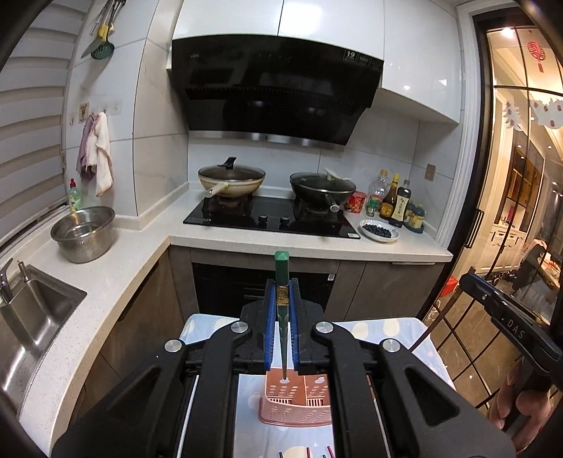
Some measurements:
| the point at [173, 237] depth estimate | 74 centimeters |
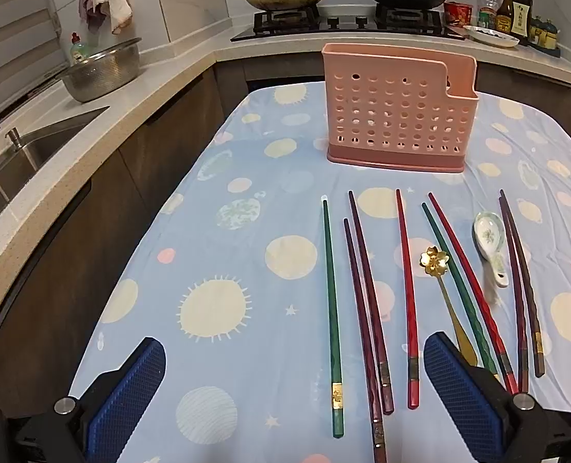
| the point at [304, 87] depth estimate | 57 centimeters |
